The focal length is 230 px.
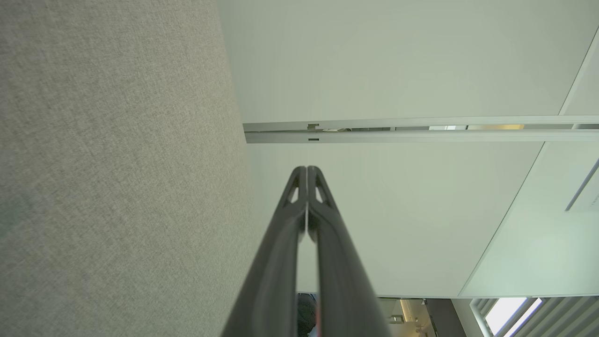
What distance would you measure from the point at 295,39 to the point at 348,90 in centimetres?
20.2

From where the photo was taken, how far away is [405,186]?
832mm

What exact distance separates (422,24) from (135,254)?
70.8 centimetres

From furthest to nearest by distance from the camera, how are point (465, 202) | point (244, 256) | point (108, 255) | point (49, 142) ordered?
point (465, 202) → point (244, 256) → point (108, 255) → point (49, 142)

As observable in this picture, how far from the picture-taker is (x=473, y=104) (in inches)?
25.72

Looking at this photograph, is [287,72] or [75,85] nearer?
[75,85]

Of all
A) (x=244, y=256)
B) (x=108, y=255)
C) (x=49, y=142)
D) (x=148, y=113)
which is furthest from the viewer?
(x=244, y=256)

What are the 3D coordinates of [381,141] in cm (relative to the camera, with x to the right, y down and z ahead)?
(26.2, -6.1, 74.2)

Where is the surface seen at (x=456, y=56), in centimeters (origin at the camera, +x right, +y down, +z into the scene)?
(41.0, -27.1, 58.7)

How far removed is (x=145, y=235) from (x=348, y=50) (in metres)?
0.606

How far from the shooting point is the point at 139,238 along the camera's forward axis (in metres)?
0.180

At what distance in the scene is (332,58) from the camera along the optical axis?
24.29 inches

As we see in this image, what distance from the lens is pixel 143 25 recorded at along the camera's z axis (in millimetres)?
187

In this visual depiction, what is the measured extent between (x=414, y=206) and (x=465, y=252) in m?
0.409

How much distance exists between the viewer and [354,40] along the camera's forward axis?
589 millimetres

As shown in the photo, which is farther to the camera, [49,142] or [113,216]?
[113,216]

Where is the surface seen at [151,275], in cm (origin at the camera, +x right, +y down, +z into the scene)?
(-13.1, 10.2, 19.2)

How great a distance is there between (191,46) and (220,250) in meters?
0.260

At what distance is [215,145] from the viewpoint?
0.305 m

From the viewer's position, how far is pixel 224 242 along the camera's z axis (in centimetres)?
32.1

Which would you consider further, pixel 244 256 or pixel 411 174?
pixel 411 174

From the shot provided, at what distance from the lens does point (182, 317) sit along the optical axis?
0.228 m

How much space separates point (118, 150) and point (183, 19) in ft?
0.549
